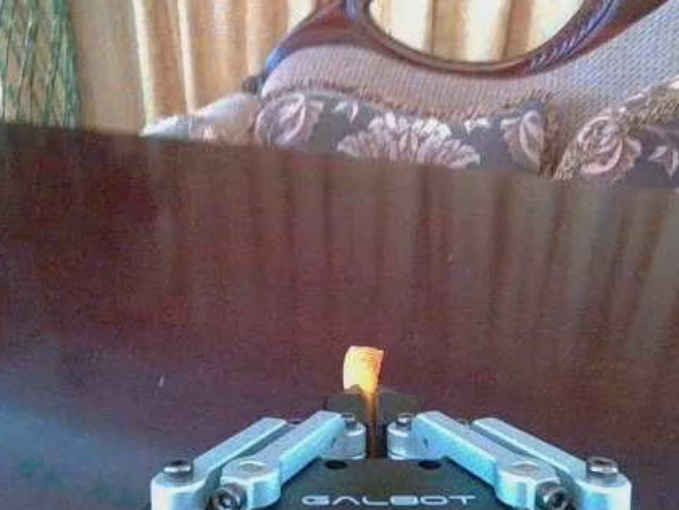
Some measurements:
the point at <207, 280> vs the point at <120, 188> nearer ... the point at <207, 280>
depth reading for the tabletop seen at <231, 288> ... 32.6 centimetres
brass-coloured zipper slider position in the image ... not found
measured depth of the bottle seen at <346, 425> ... not in the image
